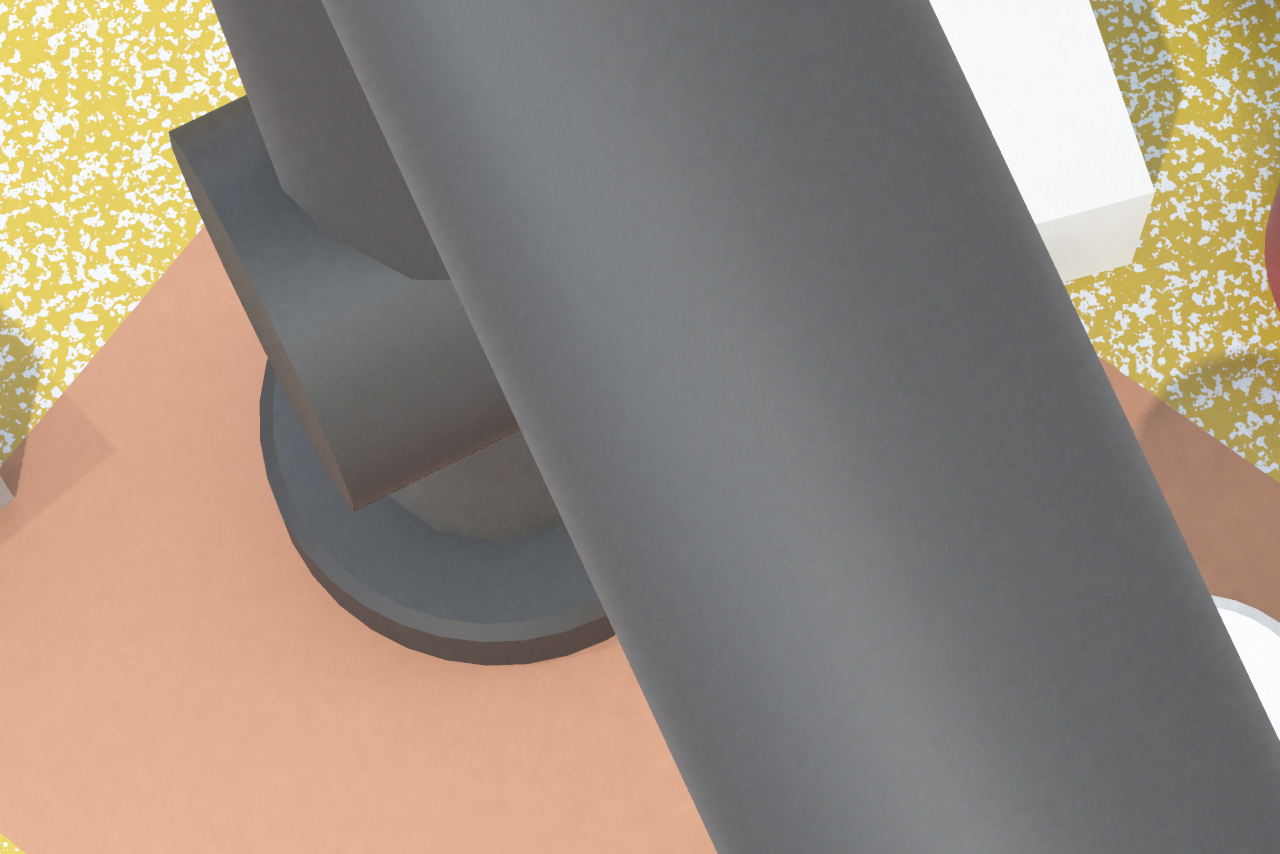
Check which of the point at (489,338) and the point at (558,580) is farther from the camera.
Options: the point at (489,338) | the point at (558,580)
the point at (558,580)
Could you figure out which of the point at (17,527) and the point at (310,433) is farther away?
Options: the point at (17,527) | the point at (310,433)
the point at (17,527)
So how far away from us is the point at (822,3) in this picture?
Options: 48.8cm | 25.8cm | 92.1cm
48.8cm
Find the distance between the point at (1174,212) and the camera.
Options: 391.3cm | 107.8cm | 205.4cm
107.8cm
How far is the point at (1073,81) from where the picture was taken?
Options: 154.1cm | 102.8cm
102.8cm
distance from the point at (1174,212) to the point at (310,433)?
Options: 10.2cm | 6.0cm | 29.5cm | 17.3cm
29.5cm
